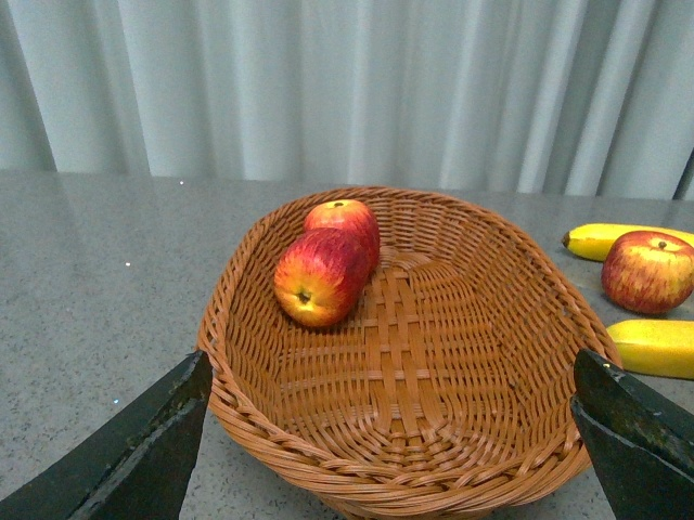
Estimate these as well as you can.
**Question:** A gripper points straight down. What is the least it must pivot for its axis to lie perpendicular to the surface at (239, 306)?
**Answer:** 68°

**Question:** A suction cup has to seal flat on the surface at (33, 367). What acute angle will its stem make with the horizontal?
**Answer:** 90°

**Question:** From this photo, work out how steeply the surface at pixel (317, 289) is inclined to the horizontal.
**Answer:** 86°

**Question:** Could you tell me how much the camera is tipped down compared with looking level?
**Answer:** 29°

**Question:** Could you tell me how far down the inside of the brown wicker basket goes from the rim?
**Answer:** 57 mm

